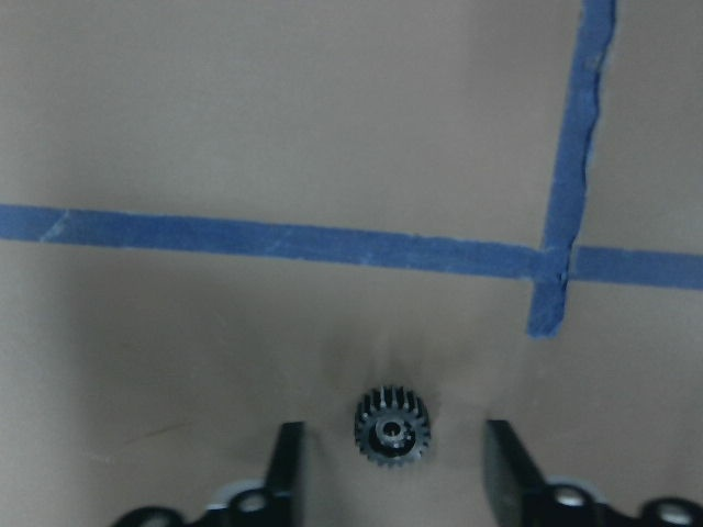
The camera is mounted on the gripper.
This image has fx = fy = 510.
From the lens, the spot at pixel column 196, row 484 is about 6.3 inches away.
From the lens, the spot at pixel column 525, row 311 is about 5.7 inches away.
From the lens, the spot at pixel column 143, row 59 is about 5.2 inches away.
